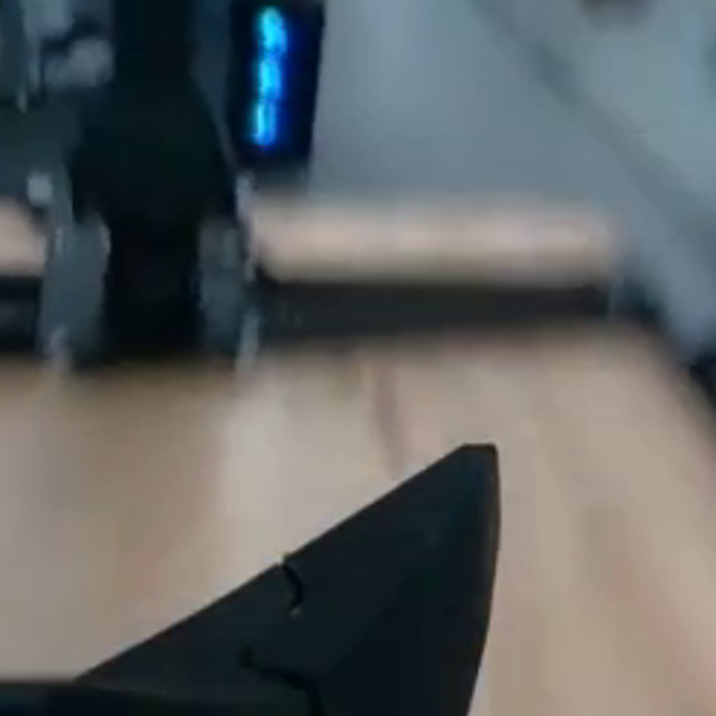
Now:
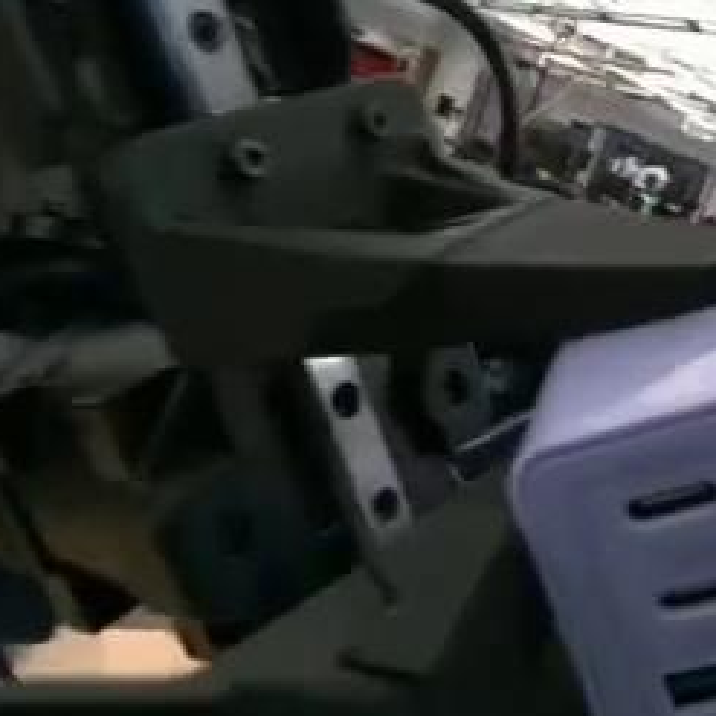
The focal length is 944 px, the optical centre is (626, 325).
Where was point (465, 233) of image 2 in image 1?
moved
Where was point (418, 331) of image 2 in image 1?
moved
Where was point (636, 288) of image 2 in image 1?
moved
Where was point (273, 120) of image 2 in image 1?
out of view
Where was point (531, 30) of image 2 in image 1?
out of view
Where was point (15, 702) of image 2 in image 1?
on the gripper
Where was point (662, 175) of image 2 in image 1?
out of view
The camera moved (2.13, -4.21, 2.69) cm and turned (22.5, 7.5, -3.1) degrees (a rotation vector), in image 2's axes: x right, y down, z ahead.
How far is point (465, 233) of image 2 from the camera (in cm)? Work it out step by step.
Match in image 1: it moved, so can't triangulate
Estimated depth ≈ 11.9 cm
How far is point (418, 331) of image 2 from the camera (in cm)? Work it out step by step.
Match in image 1: it moved, so can't triangulate
Estimated depth ≈ 11.4 cm
